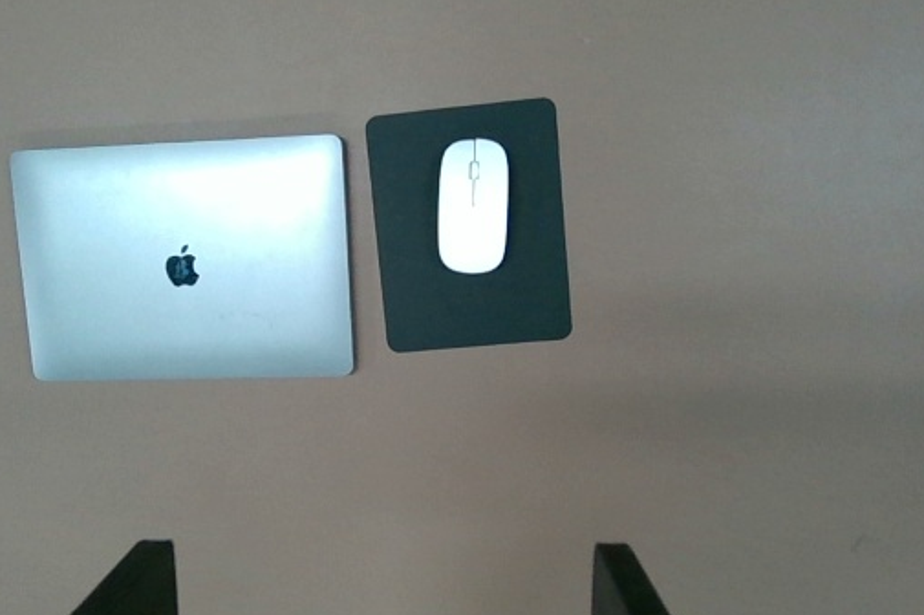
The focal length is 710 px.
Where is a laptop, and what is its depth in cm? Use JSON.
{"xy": [180, 258], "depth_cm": 63.5}
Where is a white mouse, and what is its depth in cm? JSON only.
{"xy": [472, 174], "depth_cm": 59.9}
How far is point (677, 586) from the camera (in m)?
0.651
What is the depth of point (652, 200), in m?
0.607
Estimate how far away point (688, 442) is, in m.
0.632
